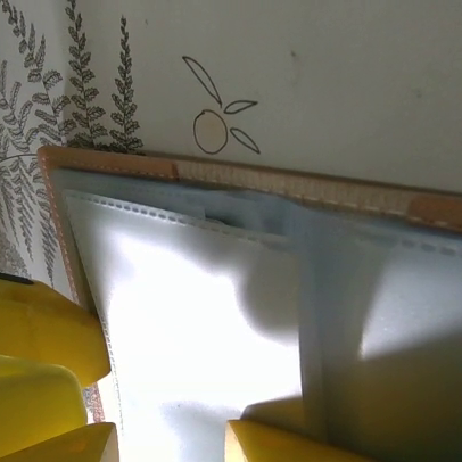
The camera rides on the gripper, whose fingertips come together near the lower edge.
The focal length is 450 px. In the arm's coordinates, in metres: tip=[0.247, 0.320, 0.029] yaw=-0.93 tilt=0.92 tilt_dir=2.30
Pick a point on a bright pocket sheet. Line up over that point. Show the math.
Bright pocket sheet: pixel (188, 341)
Going straight down, the gripper lands at: (218, 413)
Offset right in the picture ≈ -0.009 m
Offset up in the picture ≈ 0.015 m
Picture right, in the arm's axes = (cos(yaw), sin(yaw)) = (cos(-0.93), sin(-0.93)) = (0.598, -0.802)
Picture up, in the arm's axes = (-sin(yaw), cos(yaw)) = (0.802, 0.598)
Move = offset right · picture right + offset up · picture up = -0.009 · (0.598, -0.802) + 0.015 · (0.802, 0.598) = (0.007, 0.016) m
Target = tip + move = (0.247, 0.320) + (0.007, 0.016) = (0.254, 0.336) m
Distance to move = √(0.007² + 0.016²) = 0.017 m
Lined up before moving (within 0.02 m)? 0.017 < 0.02, so yes
